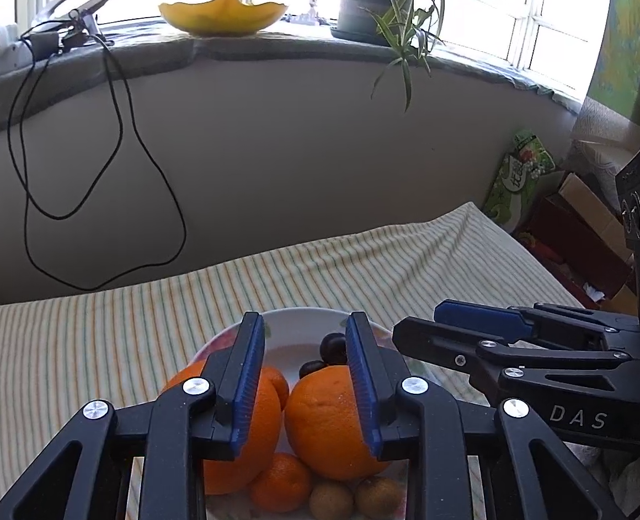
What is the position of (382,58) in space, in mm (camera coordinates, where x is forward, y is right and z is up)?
(451, 100, 309)

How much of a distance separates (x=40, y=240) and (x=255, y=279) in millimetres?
359

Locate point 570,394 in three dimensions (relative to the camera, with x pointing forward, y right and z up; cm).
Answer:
(7.8, 7.7, -4.3)

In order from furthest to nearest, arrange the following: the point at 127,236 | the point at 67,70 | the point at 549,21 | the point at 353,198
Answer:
the point at 549,21 > the point at 353,198 > the point at 127,236 > the point at 67,70

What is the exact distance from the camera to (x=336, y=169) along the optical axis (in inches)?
21.91

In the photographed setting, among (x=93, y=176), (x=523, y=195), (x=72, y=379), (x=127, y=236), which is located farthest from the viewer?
(x=523, y=195)

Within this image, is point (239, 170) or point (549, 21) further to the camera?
point (549, 21)

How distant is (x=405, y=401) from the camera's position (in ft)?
0.244

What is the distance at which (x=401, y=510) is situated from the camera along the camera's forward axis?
0.505ft

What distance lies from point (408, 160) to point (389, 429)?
0.611m

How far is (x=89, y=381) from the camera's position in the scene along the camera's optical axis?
0.209 meters

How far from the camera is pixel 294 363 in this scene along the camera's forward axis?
0.246m

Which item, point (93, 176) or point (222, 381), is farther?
point (93, 176)

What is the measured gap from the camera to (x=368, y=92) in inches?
19.04

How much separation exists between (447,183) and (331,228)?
0.299 meters

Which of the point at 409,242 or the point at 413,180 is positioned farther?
the point at 413,180

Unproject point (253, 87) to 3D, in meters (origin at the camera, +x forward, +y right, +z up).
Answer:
(0.403, -0.087, 0.228)

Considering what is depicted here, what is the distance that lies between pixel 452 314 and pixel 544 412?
0.107m

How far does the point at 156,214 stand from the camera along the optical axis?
456mm

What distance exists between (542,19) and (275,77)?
199.0cm

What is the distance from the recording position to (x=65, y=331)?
0.233 m

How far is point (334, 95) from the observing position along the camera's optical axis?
463 millimetres

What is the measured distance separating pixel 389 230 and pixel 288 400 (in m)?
0.258
